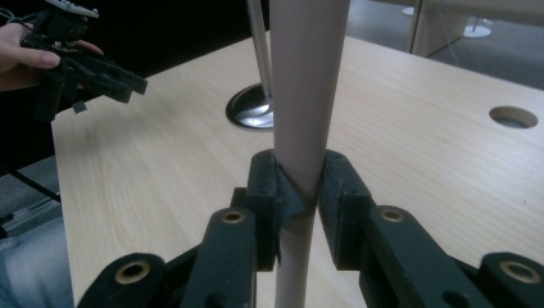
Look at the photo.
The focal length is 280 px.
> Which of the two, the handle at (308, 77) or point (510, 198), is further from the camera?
point (510, 198)
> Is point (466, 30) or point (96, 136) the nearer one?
point (96, 136)
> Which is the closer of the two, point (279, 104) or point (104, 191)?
point (279, 104)
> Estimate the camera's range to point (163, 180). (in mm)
about 353 millimeters
